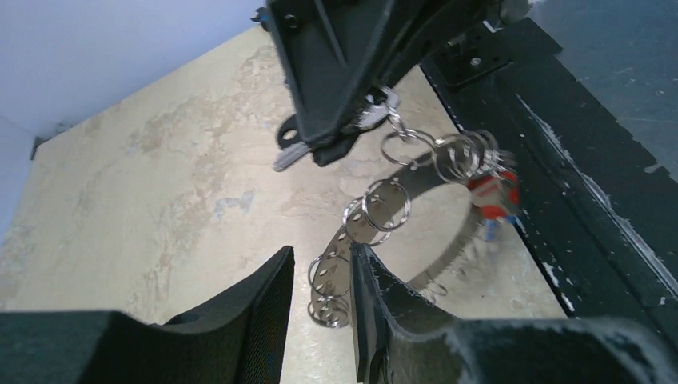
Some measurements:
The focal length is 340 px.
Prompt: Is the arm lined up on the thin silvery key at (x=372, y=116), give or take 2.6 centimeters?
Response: No.

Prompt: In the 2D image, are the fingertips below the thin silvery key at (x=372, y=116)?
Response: Yes.

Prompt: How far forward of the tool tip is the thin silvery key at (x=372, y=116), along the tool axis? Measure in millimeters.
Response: I'd say 28 millimeters.

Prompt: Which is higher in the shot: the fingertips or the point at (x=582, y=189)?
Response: In the shot, the point at (x=582, y=189) appears higher than the fingertips.

